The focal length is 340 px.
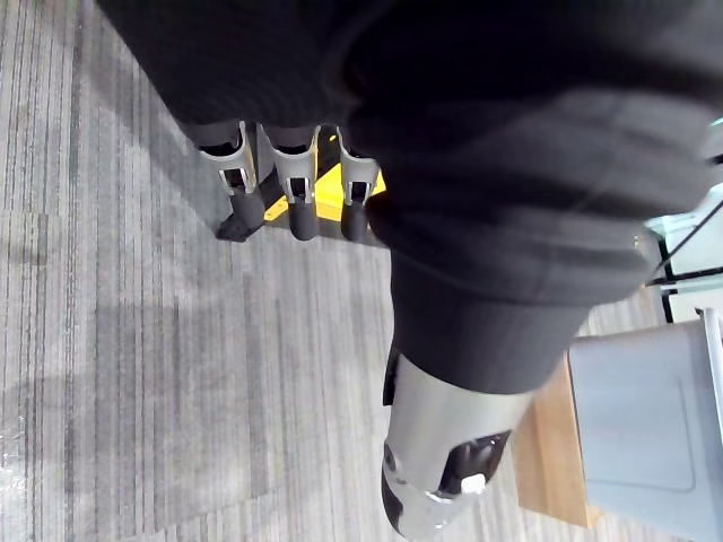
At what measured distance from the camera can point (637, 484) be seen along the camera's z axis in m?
0.859

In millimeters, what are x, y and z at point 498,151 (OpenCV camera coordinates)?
(22, -22, 58)

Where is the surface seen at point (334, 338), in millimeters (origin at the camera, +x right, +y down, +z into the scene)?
(-66, 110, 667)

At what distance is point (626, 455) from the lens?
887 millimetres

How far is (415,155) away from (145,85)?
0.653 meters

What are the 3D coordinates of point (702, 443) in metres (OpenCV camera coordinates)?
(0.757, 0.364, 0.753)

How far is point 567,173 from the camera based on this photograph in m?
0.058

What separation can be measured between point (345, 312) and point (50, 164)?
492 mm

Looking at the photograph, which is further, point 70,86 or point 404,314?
point 70,86

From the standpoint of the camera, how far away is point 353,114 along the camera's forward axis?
6.9 cm

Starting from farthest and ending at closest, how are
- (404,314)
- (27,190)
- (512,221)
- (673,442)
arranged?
(673,442), (27,190), (404,314), (512,221)

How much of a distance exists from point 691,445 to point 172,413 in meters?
1.084

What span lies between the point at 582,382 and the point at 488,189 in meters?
1.163

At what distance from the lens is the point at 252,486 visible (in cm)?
53.7

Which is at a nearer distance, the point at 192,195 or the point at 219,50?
the point at 219,50

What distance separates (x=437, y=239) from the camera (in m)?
0.066

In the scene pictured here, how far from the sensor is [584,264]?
0.067m

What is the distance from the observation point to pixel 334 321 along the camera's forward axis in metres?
0.671

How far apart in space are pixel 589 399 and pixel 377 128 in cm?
117.2

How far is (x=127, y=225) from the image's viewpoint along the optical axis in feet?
1.582

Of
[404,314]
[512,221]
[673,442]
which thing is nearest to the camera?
[512,221]

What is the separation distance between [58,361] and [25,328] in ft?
0.177

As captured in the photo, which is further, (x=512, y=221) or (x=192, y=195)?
(x=192, y=195)
